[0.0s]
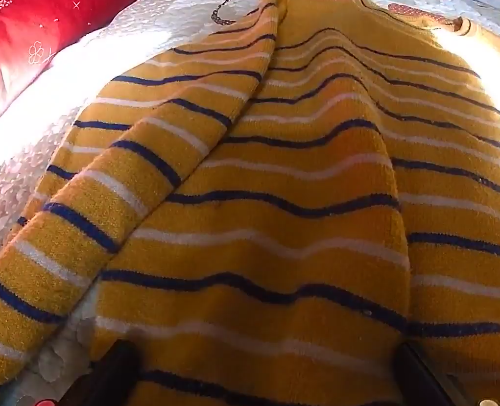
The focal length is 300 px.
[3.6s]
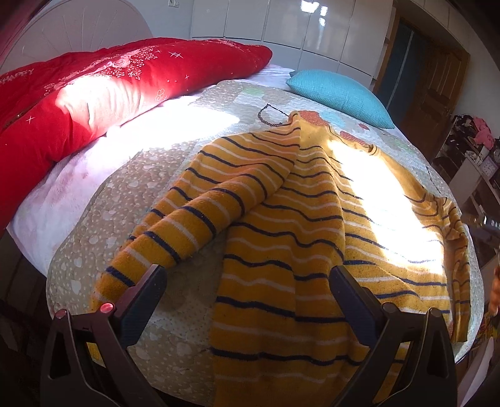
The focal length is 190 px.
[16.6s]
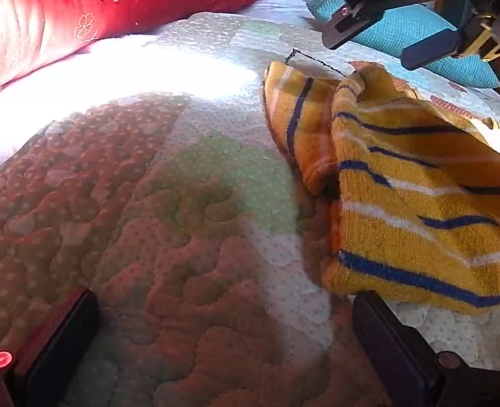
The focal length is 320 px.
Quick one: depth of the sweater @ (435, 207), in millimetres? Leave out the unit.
149
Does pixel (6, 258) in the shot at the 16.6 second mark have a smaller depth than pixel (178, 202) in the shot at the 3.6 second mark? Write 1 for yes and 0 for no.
1
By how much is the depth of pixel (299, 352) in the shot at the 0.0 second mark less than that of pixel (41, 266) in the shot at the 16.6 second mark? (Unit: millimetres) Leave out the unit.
21
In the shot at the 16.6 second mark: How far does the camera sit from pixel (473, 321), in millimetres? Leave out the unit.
118
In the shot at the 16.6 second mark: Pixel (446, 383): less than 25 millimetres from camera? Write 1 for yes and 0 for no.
0
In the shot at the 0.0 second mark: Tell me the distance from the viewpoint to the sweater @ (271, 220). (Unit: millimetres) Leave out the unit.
118
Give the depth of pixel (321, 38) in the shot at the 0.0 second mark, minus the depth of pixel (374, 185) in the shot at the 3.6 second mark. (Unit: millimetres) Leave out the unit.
-96
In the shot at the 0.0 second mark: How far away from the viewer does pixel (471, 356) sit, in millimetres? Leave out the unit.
76
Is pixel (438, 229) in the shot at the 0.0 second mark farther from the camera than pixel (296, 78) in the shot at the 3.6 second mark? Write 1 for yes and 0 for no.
0
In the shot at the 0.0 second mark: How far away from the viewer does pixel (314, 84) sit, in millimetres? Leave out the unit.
168
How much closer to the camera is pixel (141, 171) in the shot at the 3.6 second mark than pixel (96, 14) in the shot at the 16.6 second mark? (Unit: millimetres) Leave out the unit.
56
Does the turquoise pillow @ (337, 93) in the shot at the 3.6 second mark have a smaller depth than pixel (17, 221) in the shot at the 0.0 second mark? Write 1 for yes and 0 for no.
0
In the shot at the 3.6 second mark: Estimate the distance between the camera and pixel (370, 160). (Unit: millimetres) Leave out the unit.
352
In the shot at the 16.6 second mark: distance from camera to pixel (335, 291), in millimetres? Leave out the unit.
114
